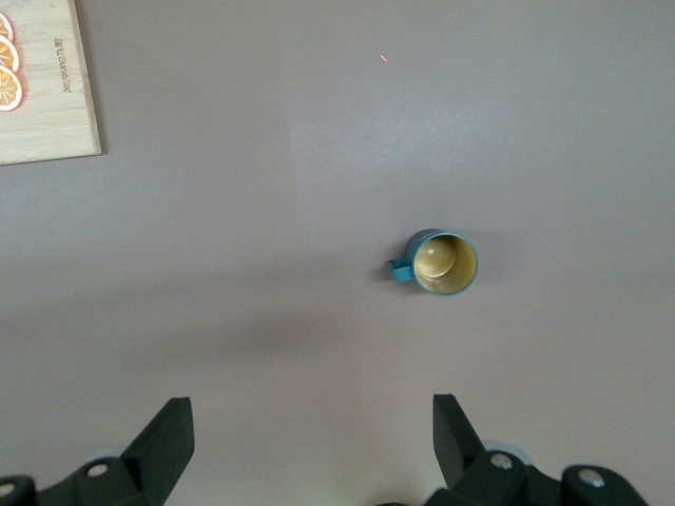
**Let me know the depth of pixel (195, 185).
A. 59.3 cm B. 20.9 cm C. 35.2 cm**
A

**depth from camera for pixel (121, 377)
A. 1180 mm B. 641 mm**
B

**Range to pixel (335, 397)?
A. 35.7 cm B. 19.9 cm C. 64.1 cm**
C

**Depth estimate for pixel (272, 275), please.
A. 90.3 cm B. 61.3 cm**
B

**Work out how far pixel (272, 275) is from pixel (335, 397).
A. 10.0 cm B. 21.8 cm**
B

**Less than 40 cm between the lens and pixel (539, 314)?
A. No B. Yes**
A

